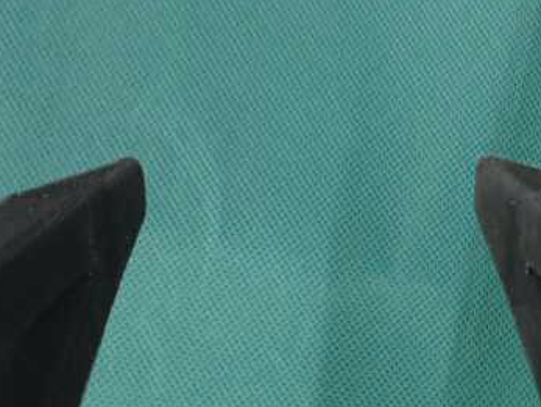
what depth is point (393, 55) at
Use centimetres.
Approx. 25.0 cm
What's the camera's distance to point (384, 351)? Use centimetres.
Approx. 24.1 cm
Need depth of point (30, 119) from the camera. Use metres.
Approx. 0.236 m
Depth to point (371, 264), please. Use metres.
Approx. 0.243 m
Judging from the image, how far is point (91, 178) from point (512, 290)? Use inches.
Approx. 2.4 in
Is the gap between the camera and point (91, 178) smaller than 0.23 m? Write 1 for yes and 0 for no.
1
